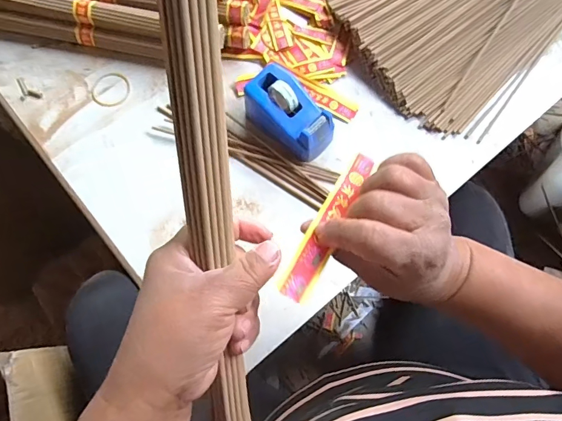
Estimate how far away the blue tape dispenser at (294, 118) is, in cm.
45.7
